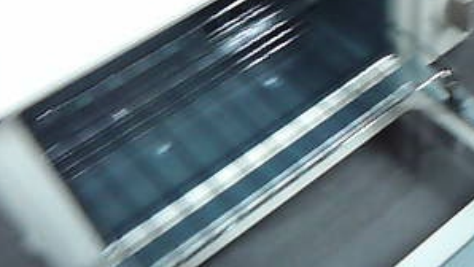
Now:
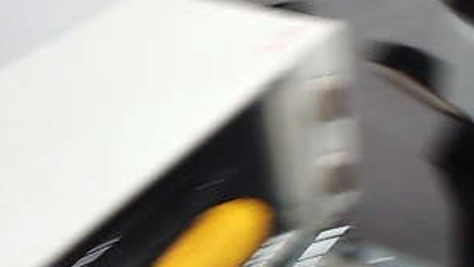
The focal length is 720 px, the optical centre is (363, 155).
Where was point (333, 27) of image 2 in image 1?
out of view
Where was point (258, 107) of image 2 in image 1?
out of view
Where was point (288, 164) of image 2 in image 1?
out of view
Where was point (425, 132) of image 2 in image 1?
out of view
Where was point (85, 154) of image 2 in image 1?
out of view
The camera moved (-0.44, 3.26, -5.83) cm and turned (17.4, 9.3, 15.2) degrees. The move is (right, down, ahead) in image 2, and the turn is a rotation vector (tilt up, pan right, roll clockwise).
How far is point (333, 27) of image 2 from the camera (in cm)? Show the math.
Same point in image 1: out of view, so can't triangulate
Depth by eye ≈ 54.6 cm
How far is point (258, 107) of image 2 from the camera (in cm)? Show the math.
Same point in image 1: out of view, so can't triangulate
Depth by eye ≈ 50.2 cm
